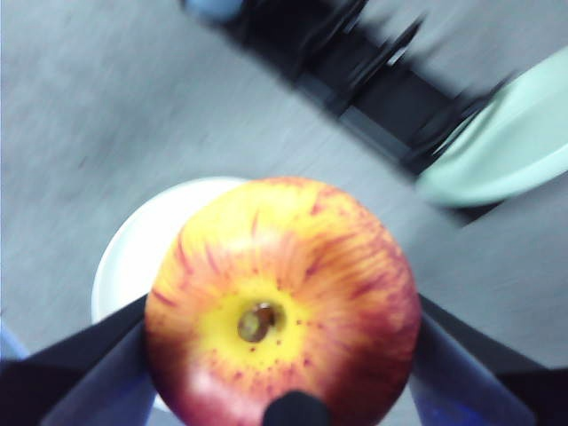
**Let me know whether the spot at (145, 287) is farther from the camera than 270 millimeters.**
Yes

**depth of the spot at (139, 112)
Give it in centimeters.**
41.9

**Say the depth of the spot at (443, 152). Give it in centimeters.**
36.2

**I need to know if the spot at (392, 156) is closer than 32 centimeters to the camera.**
No

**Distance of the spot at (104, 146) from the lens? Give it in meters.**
0.407

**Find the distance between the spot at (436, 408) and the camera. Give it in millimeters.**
99

